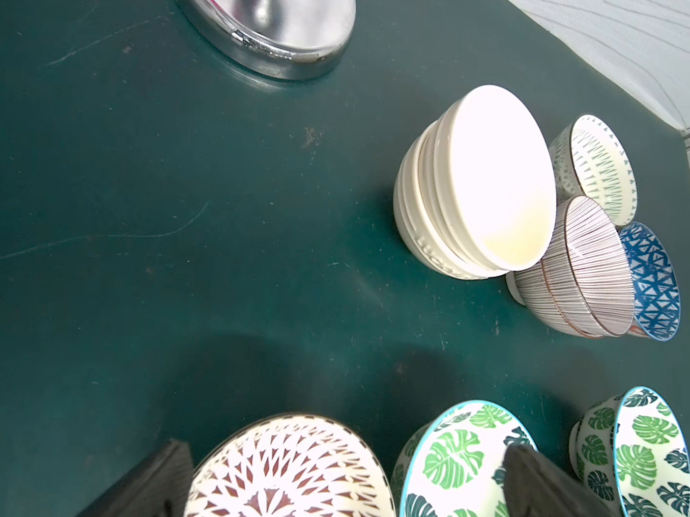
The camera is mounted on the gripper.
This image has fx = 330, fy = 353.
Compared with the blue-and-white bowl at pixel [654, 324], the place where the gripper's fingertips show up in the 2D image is lower.
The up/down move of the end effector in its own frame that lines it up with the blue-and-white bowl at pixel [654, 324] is 106 millimeters down.
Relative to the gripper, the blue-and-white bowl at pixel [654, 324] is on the right.
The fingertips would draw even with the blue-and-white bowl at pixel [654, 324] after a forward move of 220 millimeters.
